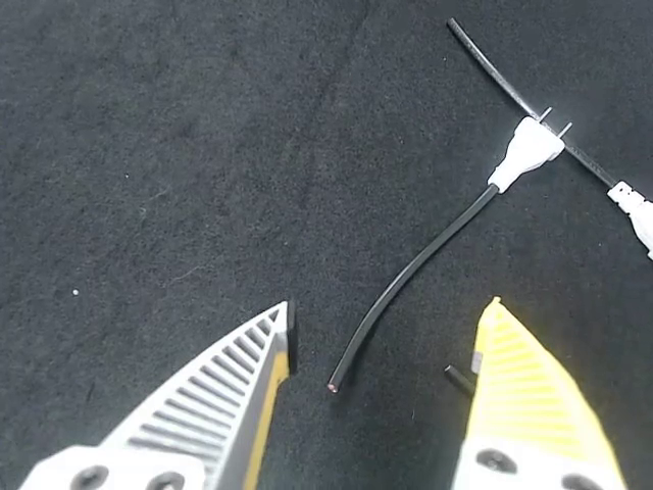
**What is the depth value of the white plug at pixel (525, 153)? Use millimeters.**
About 228 mm.

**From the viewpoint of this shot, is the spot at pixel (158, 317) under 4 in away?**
no

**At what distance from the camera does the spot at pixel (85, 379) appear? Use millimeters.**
Close to 176 mm.

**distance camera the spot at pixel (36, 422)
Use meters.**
The spot at pixel (36, 422) sits about 0.169 m away.

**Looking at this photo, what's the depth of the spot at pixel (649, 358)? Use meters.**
Its depth is about 0.205 m.

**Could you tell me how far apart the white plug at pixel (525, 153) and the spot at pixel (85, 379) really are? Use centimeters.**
My estimate is 21.8 cm.

